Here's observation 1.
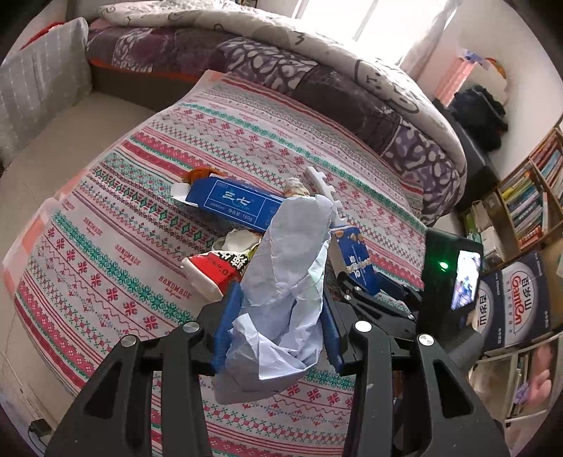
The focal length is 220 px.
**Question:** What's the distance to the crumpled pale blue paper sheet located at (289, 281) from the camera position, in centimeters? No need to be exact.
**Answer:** 11

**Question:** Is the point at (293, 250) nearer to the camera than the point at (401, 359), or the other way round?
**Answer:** point at (401, 359)

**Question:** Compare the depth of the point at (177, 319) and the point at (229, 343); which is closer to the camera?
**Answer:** point at (229, 343)

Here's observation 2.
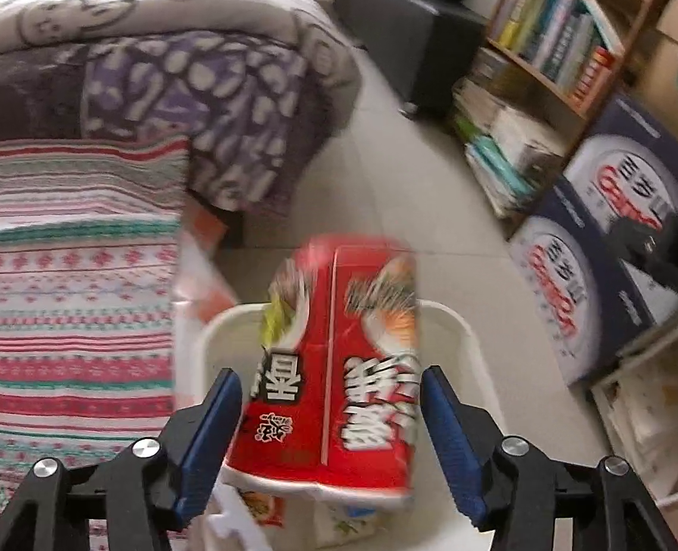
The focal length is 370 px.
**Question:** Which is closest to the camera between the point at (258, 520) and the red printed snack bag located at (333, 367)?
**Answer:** red printed snack bag located at (333, 367)

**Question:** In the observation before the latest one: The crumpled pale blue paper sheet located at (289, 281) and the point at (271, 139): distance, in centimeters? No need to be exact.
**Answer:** 30

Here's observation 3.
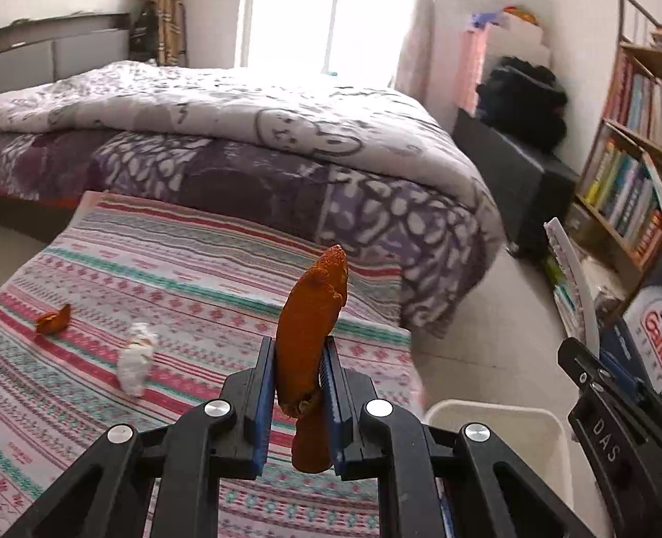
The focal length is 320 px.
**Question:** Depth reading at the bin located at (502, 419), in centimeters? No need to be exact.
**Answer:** 33

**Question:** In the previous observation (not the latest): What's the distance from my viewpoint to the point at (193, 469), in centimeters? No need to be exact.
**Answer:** 7

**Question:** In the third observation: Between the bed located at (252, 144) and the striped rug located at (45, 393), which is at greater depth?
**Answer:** bed

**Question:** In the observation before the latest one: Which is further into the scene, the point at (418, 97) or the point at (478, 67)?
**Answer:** point at (418, 97)

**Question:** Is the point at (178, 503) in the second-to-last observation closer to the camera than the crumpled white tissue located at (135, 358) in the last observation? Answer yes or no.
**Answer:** Yes.

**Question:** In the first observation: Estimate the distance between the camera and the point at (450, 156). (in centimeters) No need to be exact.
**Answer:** 45

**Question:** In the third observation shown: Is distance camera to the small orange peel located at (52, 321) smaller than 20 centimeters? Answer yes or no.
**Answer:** No.

